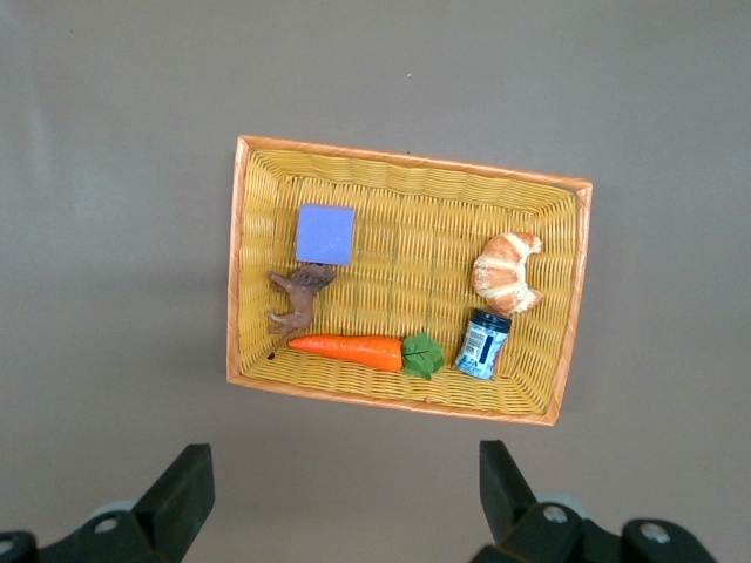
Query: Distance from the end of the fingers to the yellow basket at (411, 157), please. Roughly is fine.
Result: Distance is 38 cm.
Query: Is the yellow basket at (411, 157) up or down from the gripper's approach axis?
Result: The gripper should go up.
